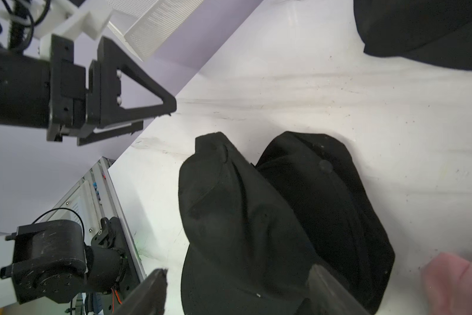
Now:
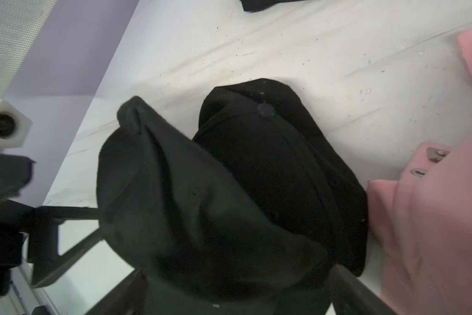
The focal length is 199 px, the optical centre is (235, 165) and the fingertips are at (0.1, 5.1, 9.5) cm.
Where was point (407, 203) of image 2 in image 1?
out of view
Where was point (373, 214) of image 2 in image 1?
[431, 278]
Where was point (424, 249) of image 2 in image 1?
out of view
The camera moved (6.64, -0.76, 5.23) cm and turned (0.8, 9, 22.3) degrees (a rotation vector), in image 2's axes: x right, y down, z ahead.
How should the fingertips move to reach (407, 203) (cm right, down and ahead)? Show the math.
Match in image 1: out of view, so can't triangulate
Depth ≈ 13.0 cm
Right of the camera ≈ 11.3 cm
Down from the camera ≈ 2.3 cm
From the fingertips = (right, down, depth) − fingertips = (11.3, 2.3, 13.0) − (0.1, 5.1, 9.5) = (11.2, -2.8, 3.5) cm
If I closed now, would that point be between the fingertips? no
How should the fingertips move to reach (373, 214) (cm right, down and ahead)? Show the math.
Match in image 1: (431, 278)
Lens distortion: small, but non-square pixels can throw off triangulation
Depth ≈ 15.6 cm
Right of the camera ≈ 10.9 cm
Down from the camera ≈ 3.6 cm
From the fingertips = (right, down, depth) − fingertips = (10.9, 3.6, 15.6) − (0.1, 5.1, 9.5) = (10.8, -1.5, 6.1) cm
If I closed now, would that point be between the fingertips? no
